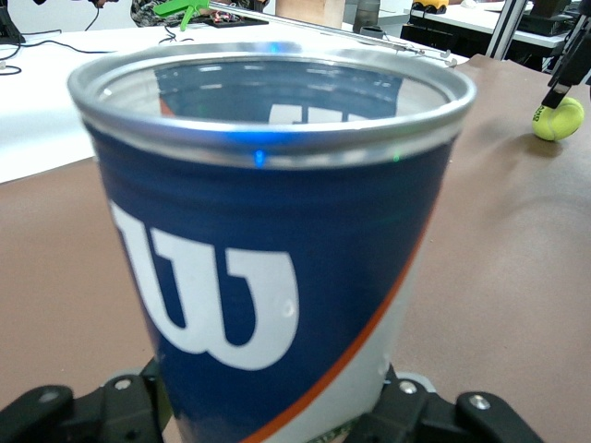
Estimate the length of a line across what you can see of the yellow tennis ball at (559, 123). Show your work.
Actual size ≈ 5.0 cm
Edges: (554, 108), (564, 137)
Size in pixels = sqrt((564 - 554)^2 + (137 - 108)^2) = 31 px
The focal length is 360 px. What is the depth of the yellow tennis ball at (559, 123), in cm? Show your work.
Depth = focal length * actual size / size in pixels = 360 * 5.0 / 31 = 58.1 cm
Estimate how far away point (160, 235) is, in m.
0.072
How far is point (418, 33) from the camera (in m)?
1.838
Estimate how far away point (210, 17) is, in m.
1.116
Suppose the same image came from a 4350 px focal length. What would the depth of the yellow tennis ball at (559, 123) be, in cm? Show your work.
Depth = focal length * actual size / size in pixels = 4350 * 5.0 / 31 = 701.6 cm
